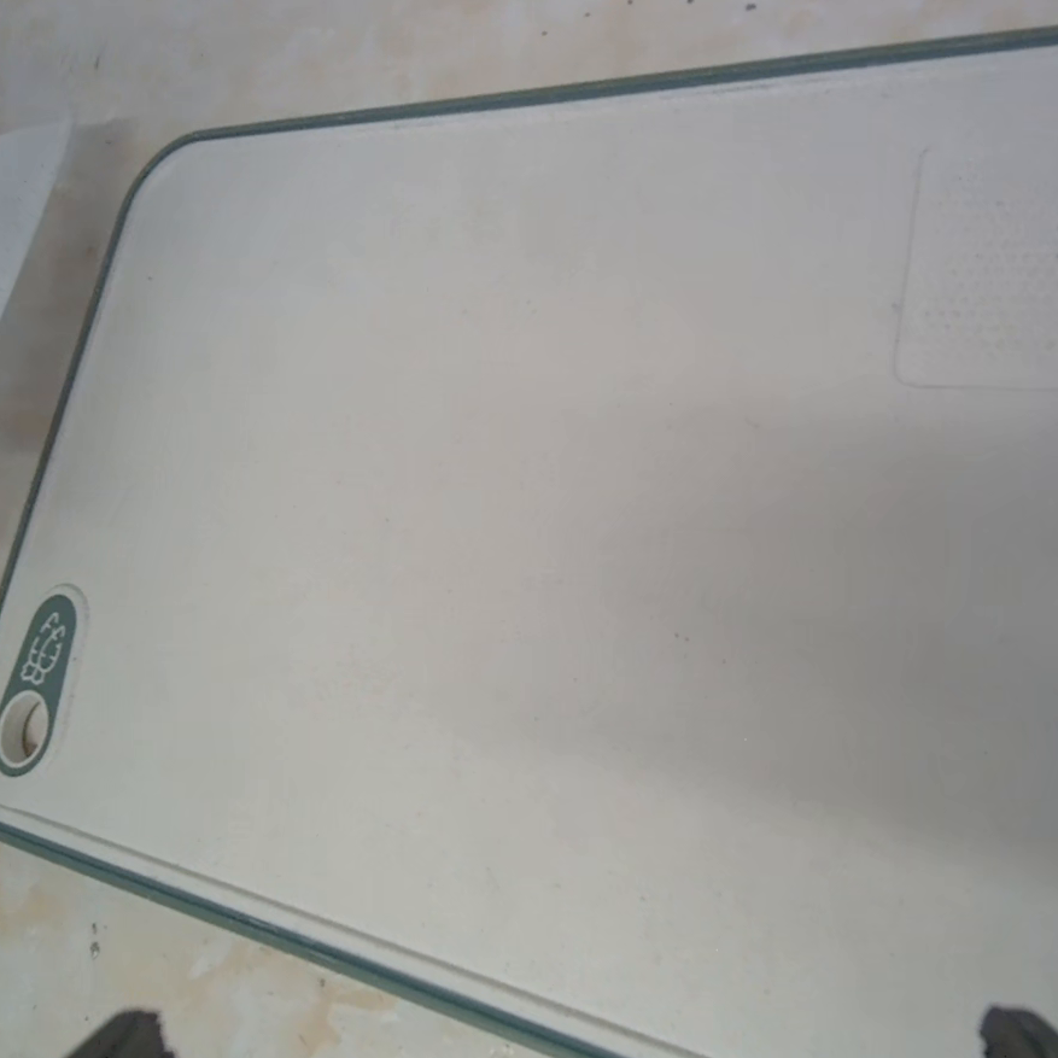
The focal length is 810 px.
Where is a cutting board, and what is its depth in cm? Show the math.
Pixel: (601, 601)
Edges: (552, 1051), (617, 82)
Span in the image = √((617 - 552)² + (1051 - 82)²) = 971 px
True span ≈ 28.6 cm
Distance from the camera = focal length × true span / span in the image = 810 × 28.6 / 971 = 23.9 cm
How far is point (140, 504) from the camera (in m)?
0.32
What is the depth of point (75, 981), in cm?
27.7
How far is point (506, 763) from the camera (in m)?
0.24
